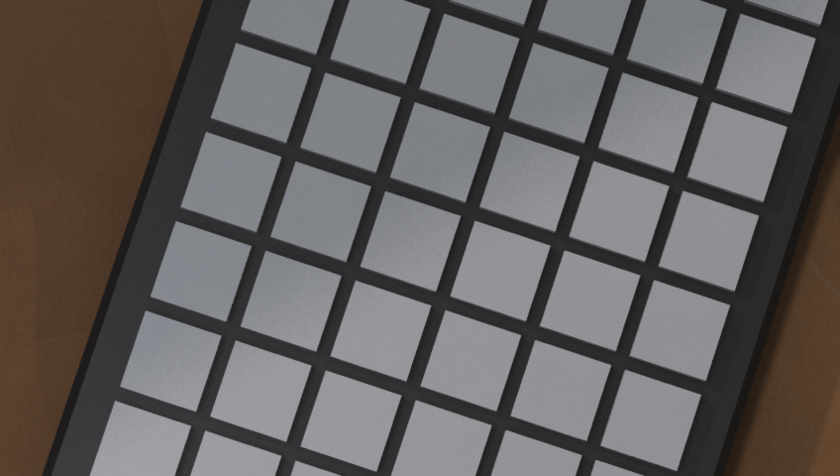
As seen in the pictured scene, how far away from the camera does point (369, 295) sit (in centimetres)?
75.4

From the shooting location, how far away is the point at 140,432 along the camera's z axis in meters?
0.75

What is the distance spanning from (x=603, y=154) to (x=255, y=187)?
0.233 ft

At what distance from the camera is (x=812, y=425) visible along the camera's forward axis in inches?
30.35

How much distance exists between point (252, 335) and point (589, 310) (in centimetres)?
6.8

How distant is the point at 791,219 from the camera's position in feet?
2.50

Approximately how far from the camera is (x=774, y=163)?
75.9 cm

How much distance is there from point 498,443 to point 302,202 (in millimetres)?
62

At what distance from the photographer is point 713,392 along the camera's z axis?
75.7 centimetres

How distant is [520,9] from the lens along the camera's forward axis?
761 millimetres

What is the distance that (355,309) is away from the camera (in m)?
0.75

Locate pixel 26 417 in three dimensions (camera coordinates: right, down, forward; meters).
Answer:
(-0.080, 0.037, 0.767)

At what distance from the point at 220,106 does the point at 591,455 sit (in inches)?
4.03

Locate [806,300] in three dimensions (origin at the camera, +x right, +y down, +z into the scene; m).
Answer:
(0.080, 0.013, 0.773)

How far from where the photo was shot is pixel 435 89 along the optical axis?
2.489 ft

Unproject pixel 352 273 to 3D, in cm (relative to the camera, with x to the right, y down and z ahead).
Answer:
(-1.4, 0.7, 75.8)

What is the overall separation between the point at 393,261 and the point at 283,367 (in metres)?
0.03

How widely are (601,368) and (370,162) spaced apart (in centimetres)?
6.2
